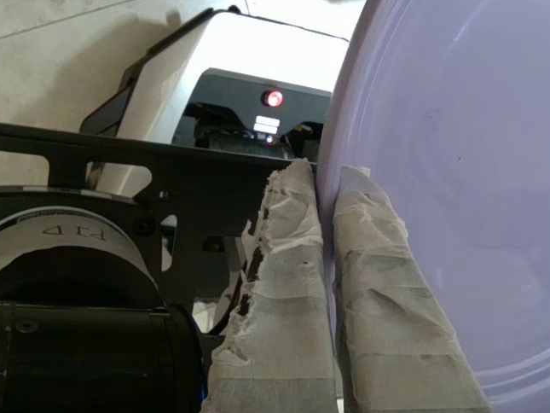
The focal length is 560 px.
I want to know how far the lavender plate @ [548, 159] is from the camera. 192 mm
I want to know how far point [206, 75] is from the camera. 877 mm
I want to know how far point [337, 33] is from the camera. 1188 mm
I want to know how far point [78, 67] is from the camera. 1037 mm
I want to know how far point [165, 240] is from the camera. 305 mm
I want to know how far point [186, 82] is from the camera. 874 mm
